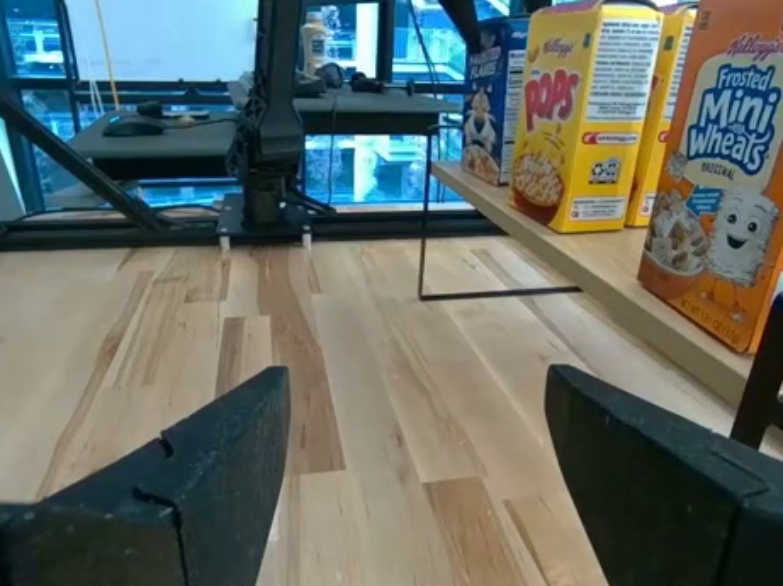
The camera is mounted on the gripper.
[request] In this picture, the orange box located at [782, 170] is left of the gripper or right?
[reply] right
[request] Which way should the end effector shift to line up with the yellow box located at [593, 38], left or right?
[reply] right
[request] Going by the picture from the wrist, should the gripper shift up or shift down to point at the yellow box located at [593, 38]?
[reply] up
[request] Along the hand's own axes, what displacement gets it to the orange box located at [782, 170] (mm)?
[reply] right by 124 mm; up by 30 mm; forward by 86 mm
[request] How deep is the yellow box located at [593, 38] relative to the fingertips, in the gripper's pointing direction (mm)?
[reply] ~215 mm
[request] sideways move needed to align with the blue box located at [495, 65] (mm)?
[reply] right by 86 mm
